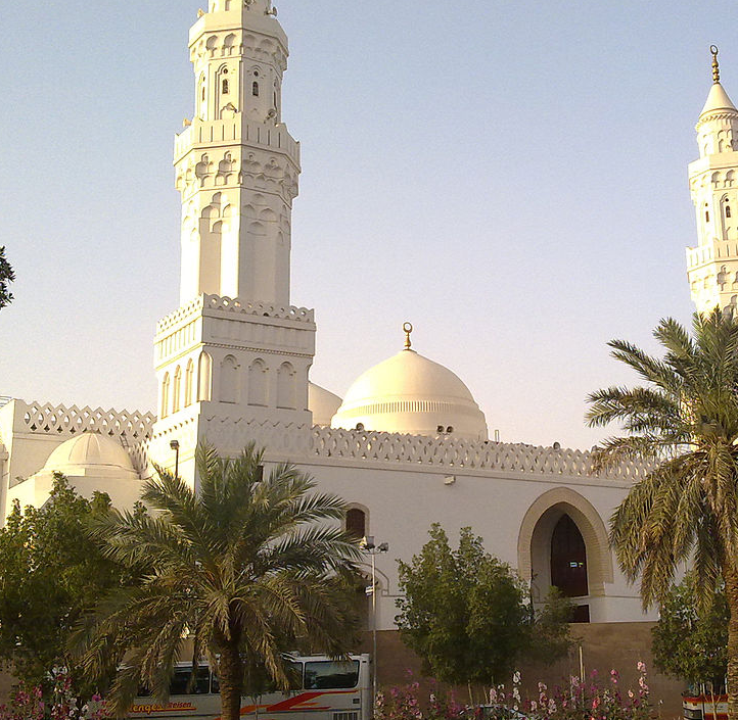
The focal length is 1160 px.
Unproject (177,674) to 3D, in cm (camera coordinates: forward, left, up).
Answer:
(2075, 341, -560)

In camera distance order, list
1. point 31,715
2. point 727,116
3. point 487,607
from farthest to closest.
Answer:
point 727,116
point 487,607
point 31,715

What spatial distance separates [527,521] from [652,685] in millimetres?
6484

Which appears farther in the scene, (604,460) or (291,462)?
(291,462)

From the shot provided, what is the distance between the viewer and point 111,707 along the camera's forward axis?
1465 cm

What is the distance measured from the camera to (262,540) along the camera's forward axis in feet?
53.1

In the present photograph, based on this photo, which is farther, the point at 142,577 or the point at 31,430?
the point at 31,430

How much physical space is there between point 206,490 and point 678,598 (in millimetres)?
9863

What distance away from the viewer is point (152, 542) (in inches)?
630

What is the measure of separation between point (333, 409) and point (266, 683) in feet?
74.9

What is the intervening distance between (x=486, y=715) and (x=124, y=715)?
15.5 ft

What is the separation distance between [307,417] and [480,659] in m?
8.34

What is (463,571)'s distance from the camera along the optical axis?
2224 cm

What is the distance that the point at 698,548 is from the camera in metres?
17.8

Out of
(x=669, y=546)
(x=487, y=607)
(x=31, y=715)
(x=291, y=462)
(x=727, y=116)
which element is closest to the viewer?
(x=31, y=715)

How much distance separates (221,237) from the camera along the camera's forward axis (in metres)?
28.9

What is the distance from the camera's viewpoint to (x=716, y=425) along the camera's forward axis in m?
17.4

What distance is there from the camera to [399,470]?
28.6 metres

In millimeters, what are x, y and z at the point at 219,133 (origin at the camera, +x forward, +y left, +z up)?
(29015, 3760, 5700)

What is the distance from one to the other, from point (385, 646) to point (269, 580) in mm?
9865

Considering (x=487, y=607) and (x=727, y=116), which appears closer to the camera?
(x=487, y=607)

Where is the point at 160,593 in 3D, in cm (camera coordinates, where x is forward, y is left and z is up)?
(1608, 287, -323)

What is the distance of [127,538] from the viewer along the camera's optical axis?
53.4 ft
